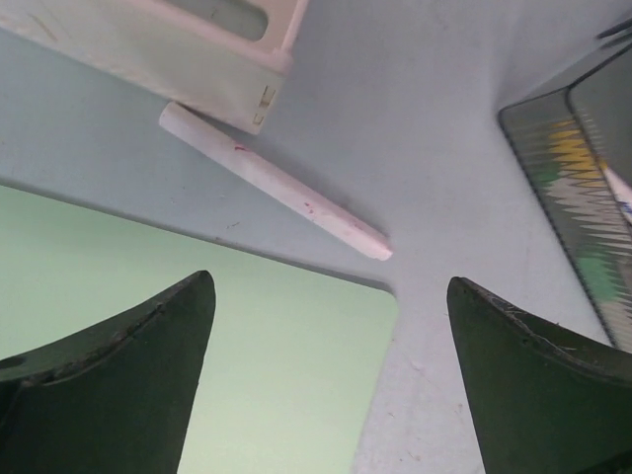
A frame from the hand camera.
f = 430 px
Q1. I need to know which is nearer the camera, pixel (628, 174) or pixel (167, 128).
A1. Pixel (167, 128)

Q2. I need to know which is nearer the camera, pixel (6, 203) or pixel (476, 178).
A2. Pixel (6, 203)

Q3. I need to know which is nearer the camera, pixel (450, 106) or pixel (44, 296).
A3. Pixel (44, 296)

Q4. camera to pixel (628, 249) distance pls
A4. 7.7 inches

